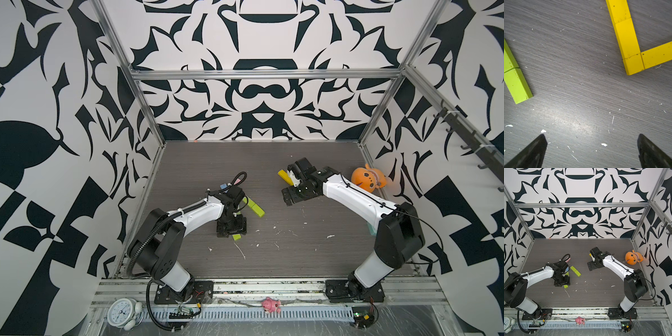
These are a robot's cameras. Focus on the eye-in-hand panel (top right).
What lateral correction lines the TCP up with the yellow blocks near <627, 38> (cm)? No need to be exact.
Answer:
6 centimeters to the right.
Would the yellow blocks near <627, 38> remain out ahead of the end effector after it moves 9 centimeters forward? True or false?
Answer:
True.
